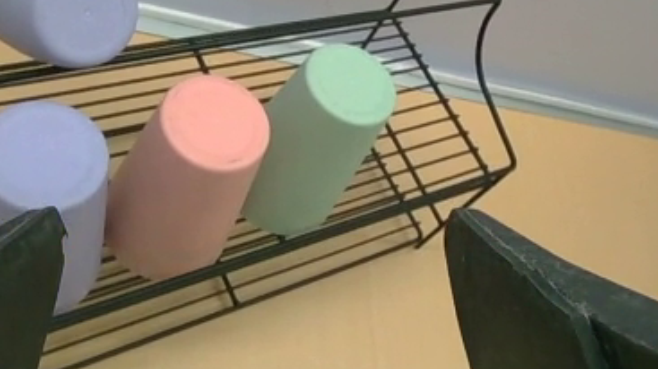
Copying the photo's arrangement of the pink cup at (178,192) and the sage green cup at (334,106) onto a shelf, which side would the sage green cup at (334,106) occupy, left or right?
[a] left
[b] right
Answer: b
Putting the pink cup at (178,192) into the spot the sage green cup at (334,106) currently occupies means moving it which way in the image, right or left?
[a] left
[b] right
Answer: b
